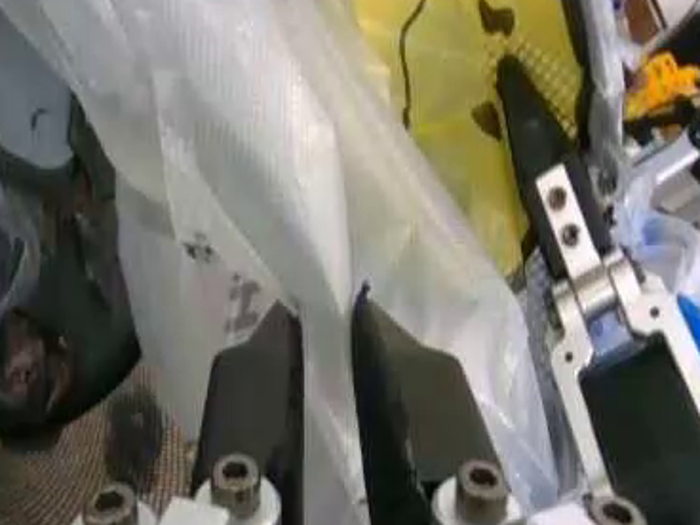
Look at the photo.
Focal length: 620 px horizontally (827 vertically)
Check which of pixel (659, 508) and pixel (337, 92) is farther from the camera. pixel (659, 508)
Check which of pixel (446, 12) and pixel (645, 470) is farther from the camera. pixel (446, 12)
Check which of pixel (689, 455) and pixel (571, 130) is farther from the camera. pixel (571, 130)
Find out if pixel (506, 92) is farther than 4.2 in from the camera
(yes/no) yes
